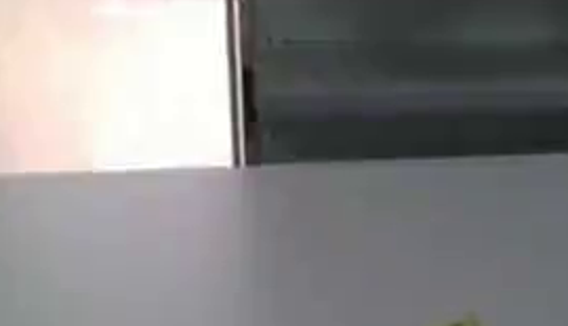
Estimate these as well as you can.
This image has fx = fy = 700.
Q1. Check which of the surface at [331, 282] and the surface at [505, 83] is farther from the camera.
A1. the surface at [505, 83]

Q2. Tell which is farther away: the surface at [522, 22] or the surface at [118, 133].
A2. the surface at [118, 133]

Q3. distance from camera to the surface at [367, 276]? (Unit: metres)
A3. 0.40 m

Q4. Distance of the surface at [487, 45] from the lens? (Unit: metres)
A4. 1.49 m

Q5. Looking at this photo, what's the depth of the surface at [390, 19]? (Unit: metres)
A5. 1.48 m

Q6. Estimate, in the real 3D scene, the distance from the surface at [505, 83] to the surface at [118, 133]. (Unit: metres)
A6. 0.96 m

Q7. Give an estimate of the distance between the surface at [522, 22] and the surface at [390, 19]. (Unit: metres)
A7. 0.30 m

